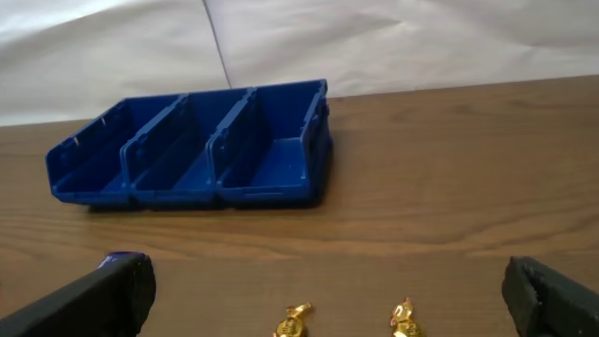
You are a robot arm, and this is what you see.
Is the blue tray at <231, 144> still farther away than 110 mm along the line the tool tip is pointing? yep
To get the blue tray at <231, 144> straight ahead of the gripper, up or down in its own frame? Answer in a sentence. For pointing at the blue tray at <231, 144>, the required vertical shift in the gripper's frame is down.
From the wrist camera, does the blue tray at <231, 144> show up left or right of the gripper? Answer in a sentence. With respect to the fingers, the blue tray at <231, 144> is located on the left.
